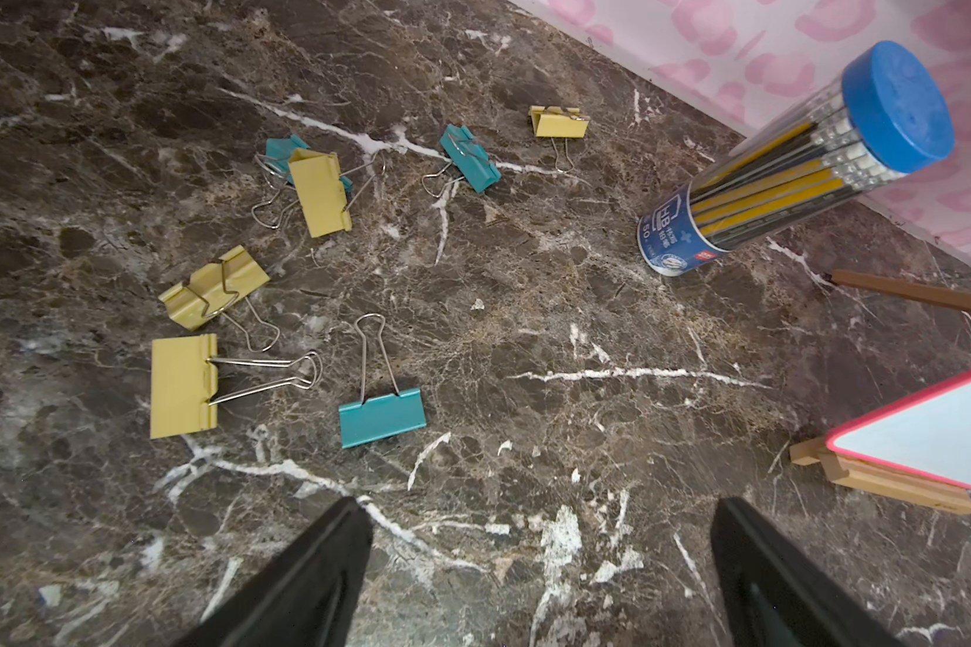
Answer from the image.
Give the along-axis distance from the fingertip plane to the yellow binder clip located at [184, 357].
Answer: Approx. 4.7 inches
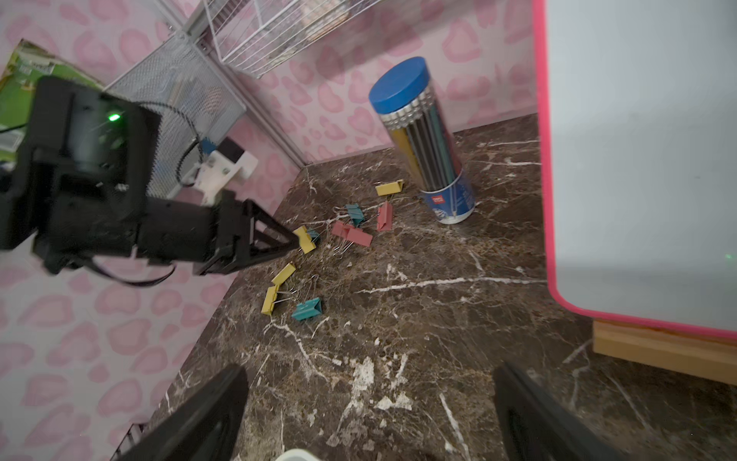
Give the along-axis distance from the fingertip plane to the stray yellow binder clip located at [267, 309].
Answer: Approx. 12.4 inches
